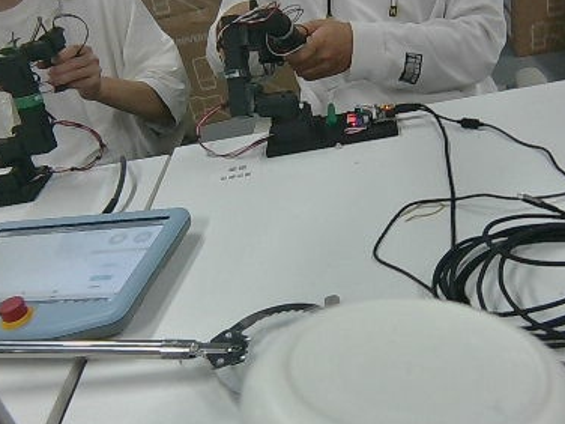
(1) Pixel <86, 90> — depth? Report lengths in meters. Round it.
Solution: 1.22 m
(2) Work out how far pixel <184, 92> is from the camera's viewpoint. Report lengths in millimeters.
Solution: 1430 mm
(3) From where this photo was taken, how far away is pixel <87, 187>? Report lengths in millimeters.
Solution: 1076 mm
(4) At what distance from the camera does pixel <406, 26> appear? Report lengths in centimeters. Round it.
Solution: 122 cm
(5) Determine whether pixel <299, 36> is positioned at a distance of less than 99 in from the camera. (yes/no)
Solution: Yes
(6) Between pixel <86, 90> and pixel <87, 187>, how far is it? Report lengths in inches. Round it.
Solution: 9 in
